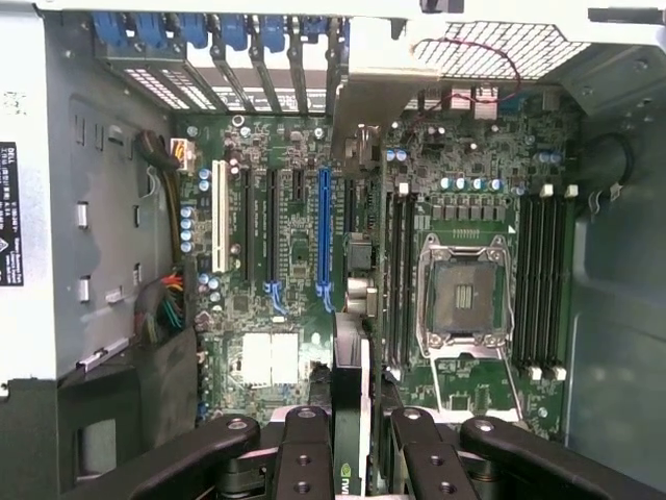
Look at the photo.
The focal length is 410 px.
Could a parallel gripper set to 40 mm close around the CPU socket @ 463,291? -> No
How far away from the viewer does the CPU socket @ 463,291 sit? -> 33.6 cm from the camera.
